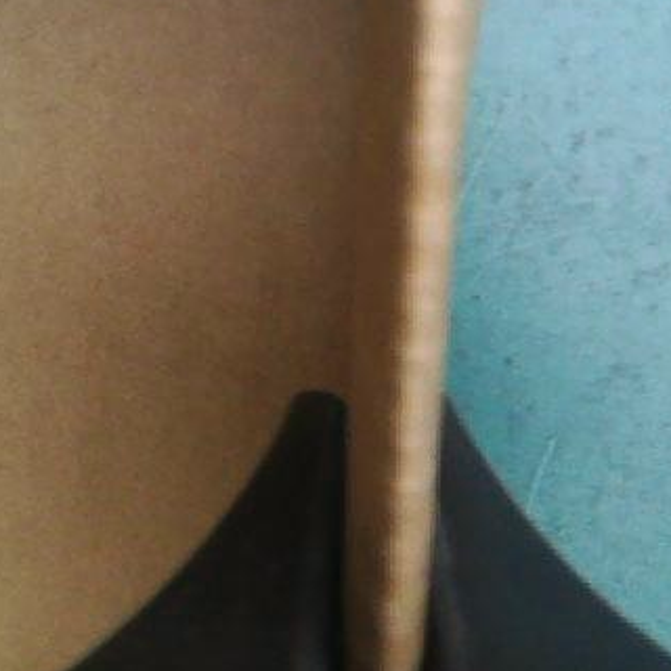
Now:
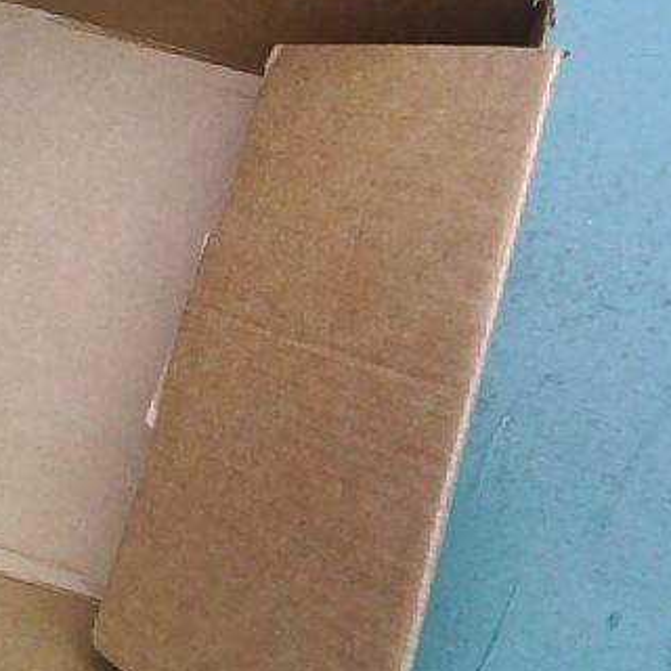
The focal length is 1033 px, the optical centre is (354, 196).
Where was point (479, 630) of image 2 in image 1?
out of view
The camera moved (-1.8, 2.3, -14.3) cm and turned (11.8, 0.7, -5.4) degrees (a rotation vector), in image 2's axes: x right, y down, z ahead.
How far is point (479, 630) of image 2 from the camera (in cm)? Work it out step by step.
In image 1: out of view, so can't triangulate
Depth ≈ 32.6 cm
